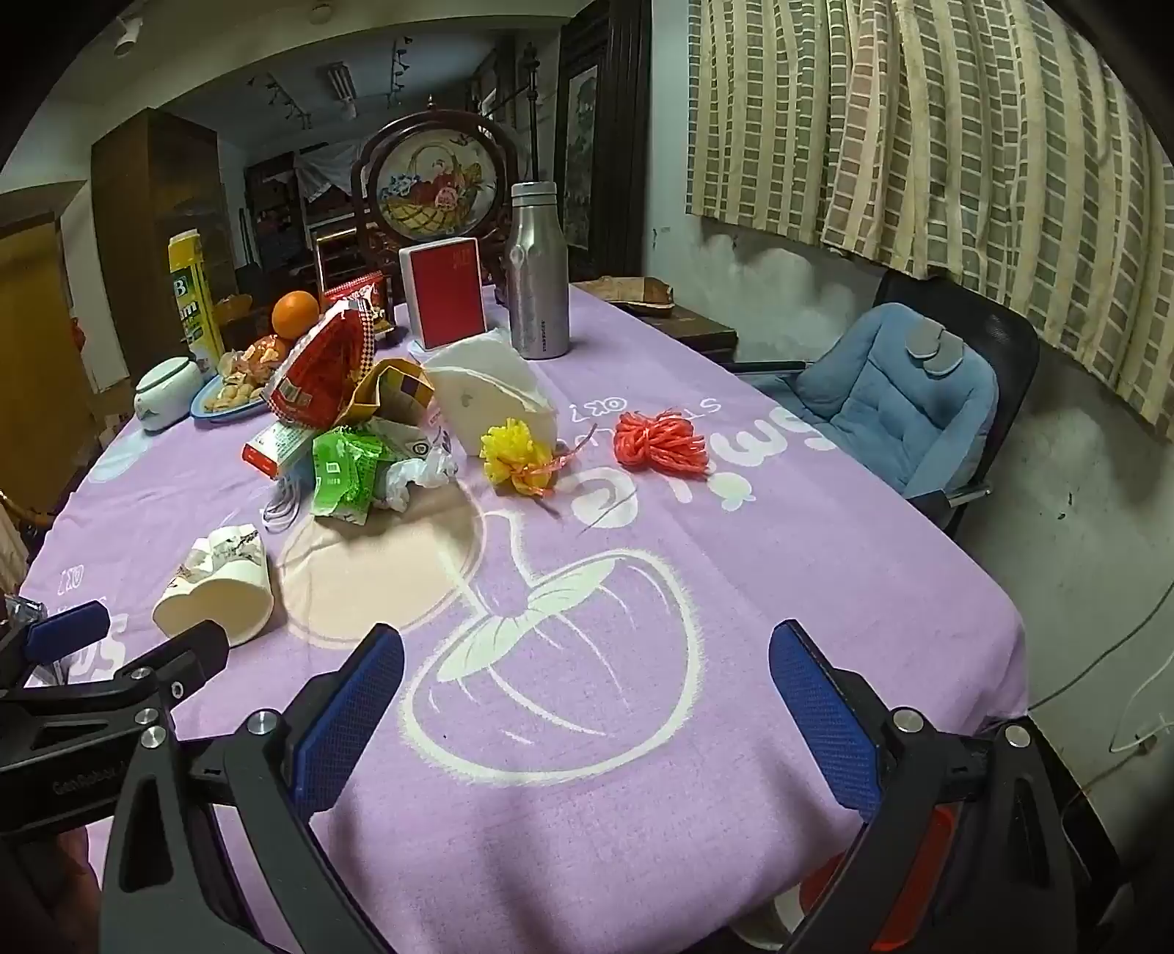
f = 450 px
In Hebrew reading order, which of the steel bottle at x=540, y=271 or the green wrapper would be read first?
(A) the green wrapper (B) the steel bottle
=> B
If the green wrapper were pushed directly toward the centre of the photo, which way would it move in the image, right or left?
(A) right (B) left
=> A
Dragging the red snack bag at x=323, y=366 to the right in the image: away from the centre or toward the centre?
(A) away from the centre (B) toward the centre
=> B
